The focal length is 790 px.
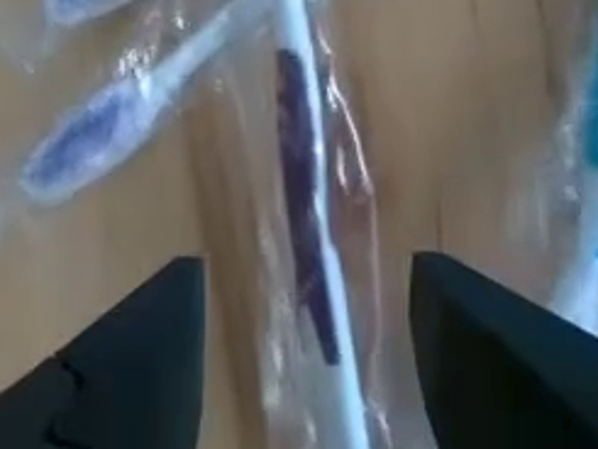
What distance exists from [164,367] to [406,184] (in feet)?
0.324

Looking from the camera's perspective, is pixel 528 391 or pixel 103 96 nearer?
pixel 528 391

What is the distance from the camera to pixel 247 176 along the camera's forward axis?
0.164 m

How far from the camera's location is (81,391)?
0.067 meters

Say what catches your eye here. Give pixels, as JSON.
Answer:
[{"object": "clear wrapper", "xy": [289, 125]}]

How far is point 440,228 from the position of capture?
0.543ft

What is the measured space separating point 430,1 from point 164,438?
0.383ft

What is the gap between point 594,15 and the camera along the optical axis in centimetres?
16.3

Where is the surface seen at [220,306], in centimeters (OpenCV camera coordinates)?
(-1.6, 1.7, 16.4)

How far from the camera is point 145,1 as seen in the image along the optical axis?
16.0 cm

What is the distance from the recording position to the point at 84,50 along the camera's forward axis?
16.1 centimetres

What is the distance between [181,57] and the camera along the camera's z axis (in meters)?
0.160

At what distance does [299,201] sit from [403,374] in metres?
0.042

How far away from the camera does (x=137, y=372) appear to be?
0.071 meters

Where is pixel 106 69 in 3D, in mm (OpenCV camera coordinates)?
(-40, -32, 160)

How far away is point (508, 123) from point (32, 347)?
0.109m
